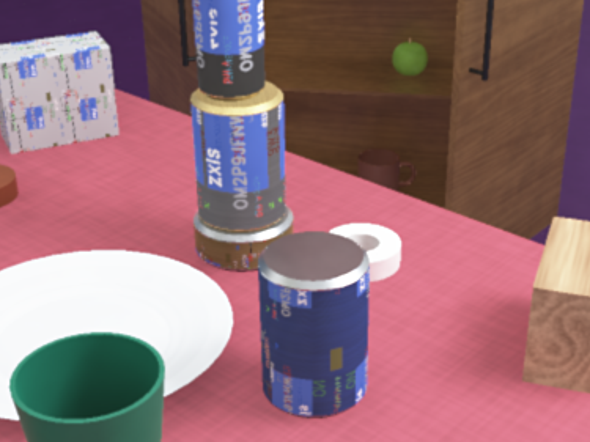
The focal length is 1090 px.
How far would I have to move to get from the plate near (70, 304) to the block near (575, 305) in a straight line?
39.2 cm

Give the depth of the box near (54, 92) relative to the camera.
111.4 cm

Tell me how much more distant the plate near (70, 304) is than the block near (575, 305).
13.5 cm

Determine whether the can near (227, 5) is positioned farther from the camera than the point at (409, 176). Answer yes or no.
no

How far off is the box near (54, 92) from the can near (227, 5)?
35.4 cm

what is distance of the point at (81, 43) to the camera
112.7 cm

Which is nearer in depth, the point at (162, 36) or the point at (299, 282)?
the point at (299, 282)

